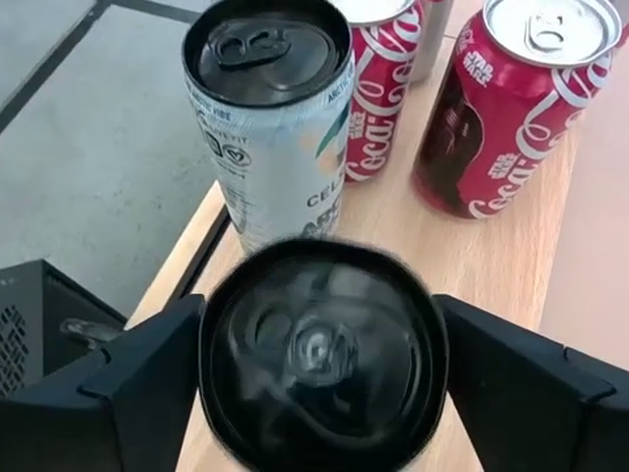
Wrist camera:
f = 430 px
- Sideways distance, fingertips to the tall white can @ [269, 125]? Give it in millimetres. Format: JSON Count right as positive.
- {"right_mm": -13}
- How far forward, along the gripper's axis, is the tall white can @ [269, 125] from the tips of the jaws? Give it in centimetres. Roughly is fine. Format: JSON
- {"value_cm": 4}
